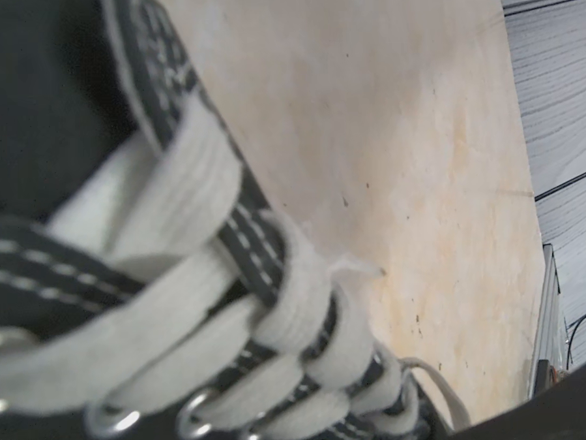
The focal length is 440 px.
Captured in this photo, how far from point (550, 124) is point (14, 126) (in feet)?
1.971

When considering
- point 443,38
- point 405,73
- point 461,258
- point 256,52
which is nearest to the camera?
point 256,52

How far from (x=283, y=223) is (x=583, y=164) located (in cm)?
59.8

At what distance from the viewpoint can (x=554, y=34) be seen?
49.1 centimetres

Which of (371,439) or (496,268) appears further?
(496,268)

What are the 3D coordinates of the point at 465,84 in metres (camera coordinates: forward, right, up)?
(0.313, 0.124, 0.089)

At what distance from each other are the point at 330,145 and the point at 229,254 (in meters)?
0.109

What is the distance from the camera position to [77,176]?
0.048 meters

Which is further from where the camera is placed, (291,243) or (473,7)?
(473,7)

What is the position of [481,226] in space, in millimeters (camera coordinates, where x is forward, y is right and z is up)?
(312, 140, -5)

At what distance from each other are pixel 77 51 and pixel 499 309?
34.8 centimetres

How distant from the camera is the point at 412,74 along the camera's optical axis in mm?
233

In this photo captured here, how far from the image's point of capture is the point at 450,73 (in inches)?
11.41

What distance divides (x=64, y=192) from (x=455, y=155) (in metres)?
0.266

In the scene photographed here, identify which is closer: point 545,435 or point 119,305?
point 119,305

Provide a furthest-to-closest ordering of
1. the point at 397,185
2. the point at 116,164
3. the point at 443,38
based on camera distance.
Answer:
the point at 443,38, the point at 397,185, the point at 116,164

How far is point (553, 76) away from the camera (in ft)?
1.659

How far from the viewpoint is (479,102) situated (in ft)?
1.124

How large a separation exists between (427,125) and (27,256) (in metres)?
0.227

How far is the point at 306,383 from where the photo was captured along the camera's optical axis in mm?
70

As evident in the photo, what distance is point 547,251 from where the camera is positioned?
0.562 m

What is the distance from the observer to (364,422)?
0.081 metres

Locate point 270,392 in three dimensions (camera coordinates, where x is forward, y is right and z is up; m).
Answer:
(0.065, -0.003, -0.025)
